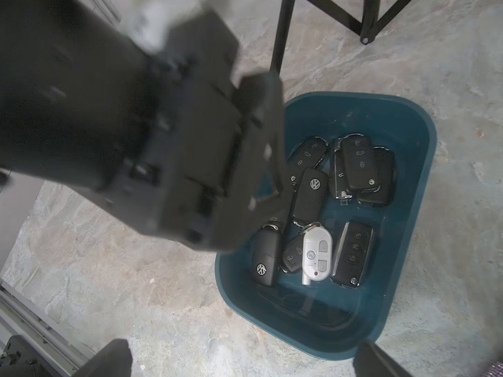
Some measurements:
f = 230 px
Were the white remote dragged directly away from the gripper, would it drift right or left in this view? right
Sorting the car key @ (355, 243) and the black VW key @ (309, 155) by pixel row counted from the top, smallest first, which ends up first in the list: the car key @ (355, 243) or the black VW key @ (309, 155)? the black VW key
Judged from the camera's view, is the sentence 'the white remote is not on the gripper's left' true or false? true
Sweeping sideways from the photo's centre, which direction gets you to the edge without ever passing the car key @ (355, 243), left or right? left
